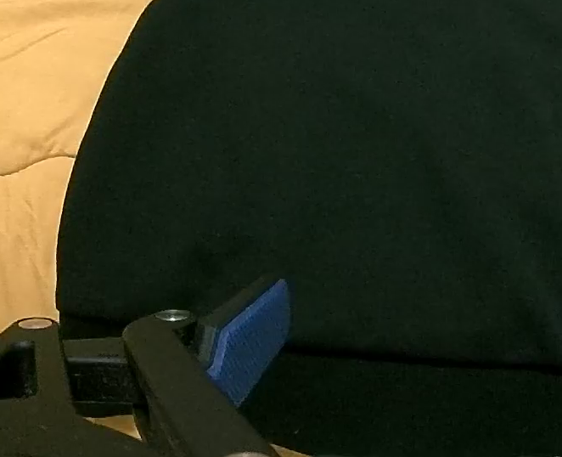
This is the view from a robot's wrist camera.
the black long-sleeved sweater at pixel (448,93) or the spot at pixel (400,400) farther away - the black long-sleeved sweater at pixel (448,93)
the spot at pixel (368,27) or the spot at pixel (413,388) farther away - the spot at pixel (368,27)
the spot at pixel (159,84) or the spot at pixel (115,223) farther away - the spot at pixel (159,84)
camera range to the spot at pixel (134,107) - 36.8 centimetres
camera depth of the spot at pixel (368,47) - 42.0 centimetres
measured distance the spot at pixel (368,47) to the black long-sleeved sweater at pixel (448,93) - 6.7 centimetres
